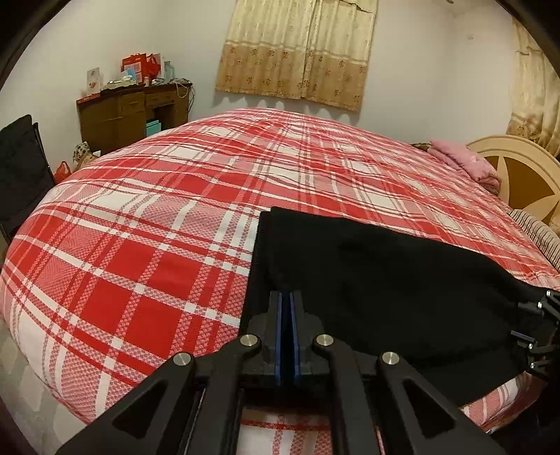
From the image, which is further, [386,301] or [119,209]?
[119,209]

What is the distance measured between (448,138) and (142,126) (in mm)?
2955

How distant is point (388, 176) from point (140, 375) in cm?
52.2

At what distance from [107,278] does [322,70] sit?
236.4 cm

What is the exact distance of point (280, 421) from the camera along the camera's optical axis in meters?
0.087

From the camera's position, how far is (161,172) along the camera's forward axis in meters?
0.228

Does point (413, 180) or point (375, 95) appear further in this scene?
point (375, 95)

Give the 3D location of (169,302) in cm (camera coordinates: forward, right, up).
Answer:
(11.9, -7.1, -3.8)

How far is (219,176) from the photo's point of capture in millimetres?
253

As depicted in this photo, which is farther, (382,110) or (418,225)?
(382,110)

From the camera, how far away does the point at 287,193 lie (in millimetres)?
260

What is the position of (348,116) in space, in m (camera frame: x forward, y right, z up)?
(1.953, 0.705, 1.347)

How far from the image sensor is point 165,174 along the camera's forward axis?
226 millimetres

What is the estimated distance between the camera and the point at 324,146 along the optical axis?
526 millimetres

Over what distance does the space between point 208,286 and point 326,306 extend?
0.077 metres

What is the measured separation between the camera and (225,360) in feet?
0.202

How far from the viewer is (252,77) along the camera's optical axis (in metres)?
1.727

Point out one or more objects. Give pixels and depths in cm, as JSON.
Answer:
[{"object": "black pants", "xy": [385, 280], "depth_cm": 14.1}, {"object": "plaid bed", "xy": [140, 227], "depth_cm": 15.1}]
